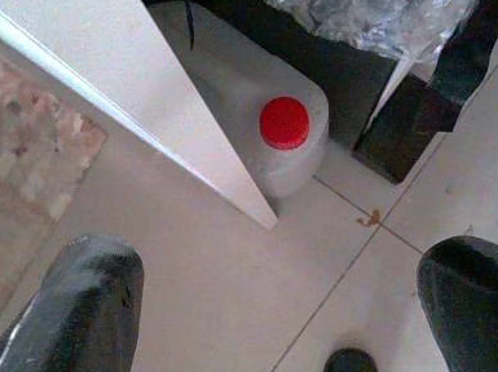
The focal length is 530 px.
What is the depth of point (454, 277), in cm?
9.1
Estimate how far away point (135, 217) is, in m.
0.713
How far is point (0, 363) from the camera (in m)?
0.062
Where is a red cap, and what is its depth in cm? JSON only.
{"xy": [285, 118], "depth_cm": 44.5}
